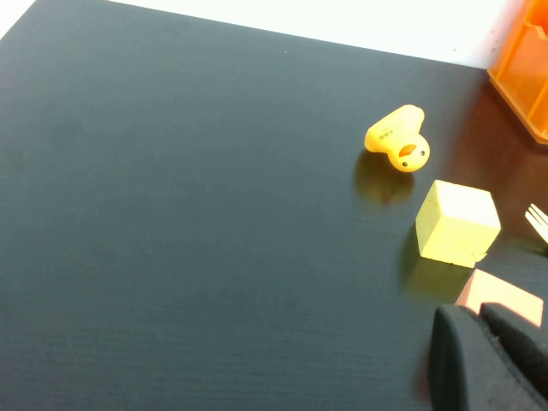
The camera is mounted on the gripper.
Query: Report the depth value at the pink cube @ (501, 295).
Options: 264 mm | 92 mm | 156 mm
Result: 264 mm
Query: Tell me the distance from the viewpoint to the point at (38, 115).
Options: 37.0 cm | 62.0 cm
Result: 37.0 cm
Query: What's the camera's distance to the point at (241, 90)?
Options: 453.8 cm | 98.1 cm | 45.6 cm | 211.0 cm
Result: 45.6 cm
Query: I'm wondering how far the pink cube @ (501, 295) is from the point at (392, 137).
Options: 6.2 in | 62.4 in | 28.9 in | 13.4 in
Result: 6.2 in
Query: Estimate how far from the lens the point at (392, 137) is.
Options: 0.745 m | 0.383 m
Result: 0.383 m
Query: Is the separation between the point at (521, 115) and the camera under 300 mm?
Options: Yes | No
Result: No
